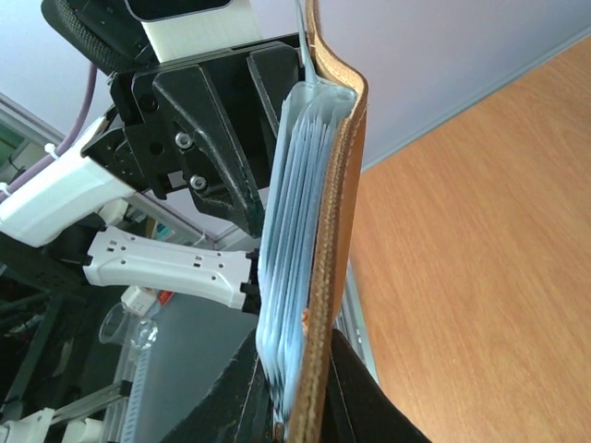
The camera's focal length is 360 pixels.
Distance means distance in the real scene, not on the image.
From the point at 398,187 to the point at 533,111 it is 21 centimetres.
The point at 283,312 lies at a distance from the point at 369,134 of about 67 centimetres.
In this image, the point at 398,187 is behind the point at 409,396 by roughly 18 centimetres.
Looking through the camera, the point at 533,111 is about 51 centimetres away.
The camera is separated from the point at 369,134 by 70 centimetres.
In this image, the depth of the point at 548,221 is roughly 42 centimetres.
